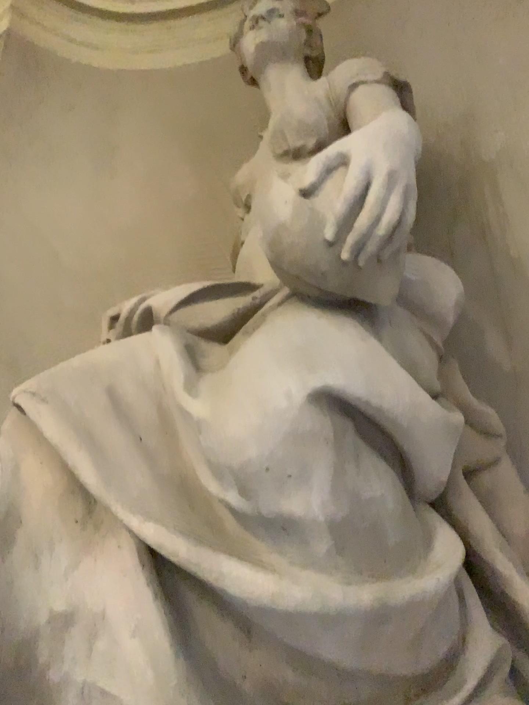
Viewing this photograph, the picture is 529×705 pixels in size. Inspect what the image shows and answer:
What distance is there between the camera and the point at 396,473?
1.35 meters

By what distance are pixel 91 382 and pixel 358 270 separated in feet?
2.16

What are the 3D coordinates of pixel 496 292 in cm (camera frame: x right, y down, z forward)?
(83, -21, 212)

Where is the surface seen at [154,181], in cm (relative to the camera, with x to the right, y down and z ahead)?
(-63, -95, 333)

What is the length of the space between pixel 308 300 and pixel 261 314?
118 millimetres

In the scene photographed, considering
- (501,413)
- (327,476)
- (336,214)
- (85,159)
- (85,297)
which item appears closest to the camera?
(327,476)

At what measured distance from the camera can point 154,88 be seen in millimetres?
3646

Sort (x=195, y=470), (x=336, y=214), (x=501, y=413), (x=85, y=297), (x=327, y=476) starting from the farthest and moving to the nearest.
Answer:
(x=85, y=297), (x=501, y=413), (x=195, y=470), (x=336, y=214), (x=327, y=476)

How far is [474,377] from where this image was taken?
212cm

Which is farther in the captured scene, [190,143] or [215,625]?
[190,143]

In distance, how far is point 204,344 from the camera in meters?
1.54

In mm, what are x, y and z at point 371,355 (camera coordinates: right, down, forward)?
(228, 10, 1271)

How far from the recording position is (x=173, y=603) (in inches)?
47.0

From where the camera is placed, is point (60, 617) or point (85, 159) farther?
point (85, 159)

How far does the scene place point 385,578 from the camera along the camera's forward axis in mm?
1192

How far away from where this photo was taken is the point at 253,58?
8.07 feet

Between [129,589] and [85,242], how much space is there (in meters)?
2.33

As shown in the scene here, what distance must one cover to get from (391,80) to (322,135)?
35 cm

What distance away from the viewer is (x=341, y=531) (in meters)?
1.13

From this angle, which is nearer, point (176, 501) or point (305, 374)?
point (305, 374)

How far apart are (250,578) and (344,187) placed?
79 centimetres

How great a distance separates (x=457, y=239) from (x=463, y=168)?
1.01 ft

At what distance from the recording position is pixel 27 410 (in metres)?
1.29
